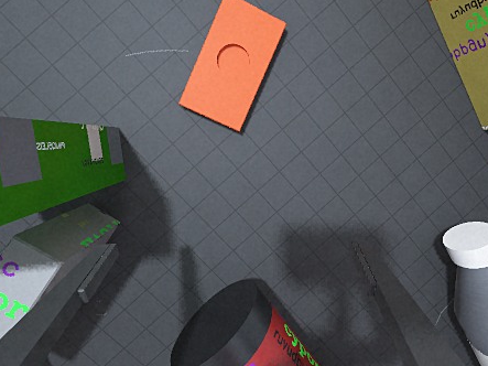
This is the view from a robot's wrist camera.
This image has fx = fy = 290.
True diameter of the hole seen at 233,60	2.0 centimetres
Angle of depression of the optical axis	81 deg
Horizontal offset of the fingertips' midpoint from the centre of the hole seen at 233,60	9.0 centimetres
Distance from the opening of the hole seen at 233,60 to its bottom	0.3 centimetres
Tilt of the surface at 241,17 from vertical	90 deg
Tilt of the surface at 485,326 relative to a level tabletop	64 deg
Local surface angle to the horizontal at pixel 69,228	90 deg
